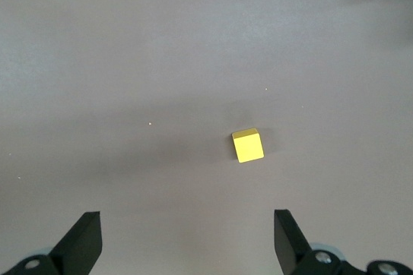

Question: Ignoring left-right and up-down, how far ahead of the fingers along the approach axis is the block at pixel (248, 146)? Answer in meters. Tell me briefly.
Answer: The block at pixel (248, 146) is 0.389 m ahead.

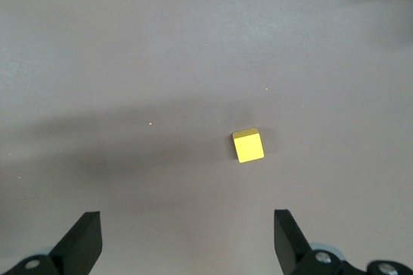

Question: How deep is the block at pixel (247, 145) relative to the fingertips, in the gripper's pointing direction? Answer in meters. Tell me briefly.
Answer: Estimated 0.389 m.

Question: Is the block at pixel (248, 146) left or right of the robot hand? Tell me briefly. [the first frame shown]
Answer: Right.

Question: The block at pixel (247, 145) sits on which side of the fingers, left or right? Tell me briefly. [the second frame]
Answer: For the block at pixel (247, 145), it's right.

